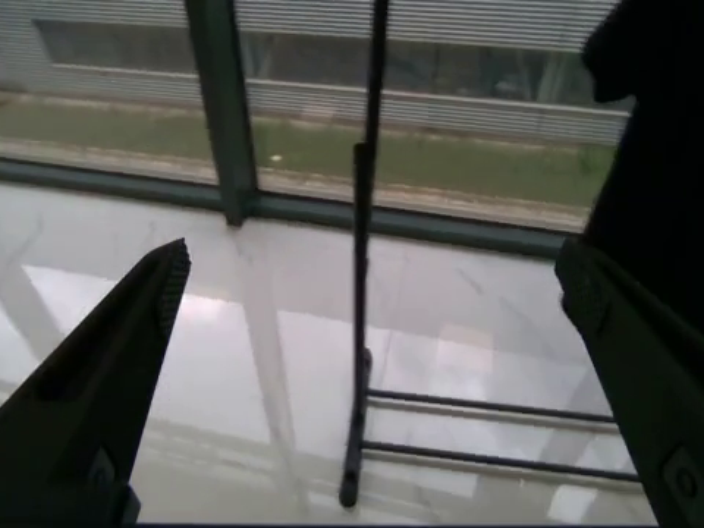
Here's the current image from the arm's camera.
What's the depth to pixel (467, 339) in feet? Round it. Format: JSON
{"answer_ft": 4}
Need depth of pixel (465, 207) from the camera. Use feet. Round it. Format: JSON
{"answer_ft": 5}
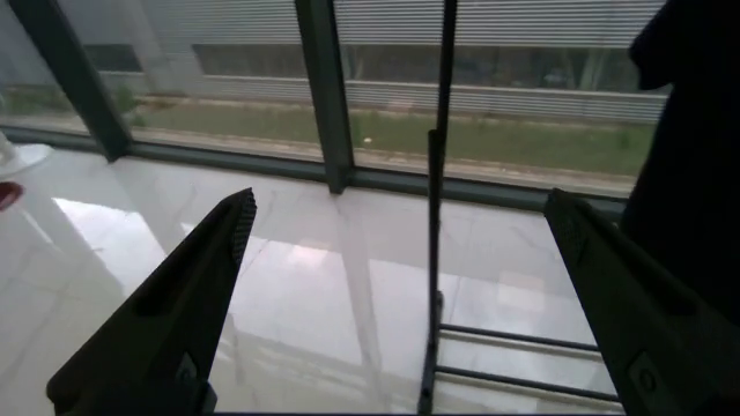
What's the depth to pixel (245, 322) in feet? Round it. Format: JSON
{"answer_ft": 4}
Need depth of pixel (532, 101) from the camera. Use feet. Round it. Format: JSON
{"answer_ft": 4}
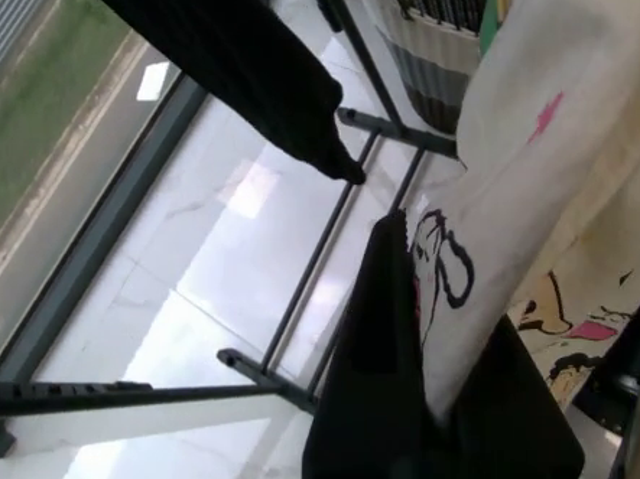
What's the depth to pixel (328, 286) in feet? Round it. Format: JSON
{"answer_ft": 4}
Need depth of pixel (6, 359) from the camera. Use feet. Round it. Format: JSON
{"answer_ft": 5}
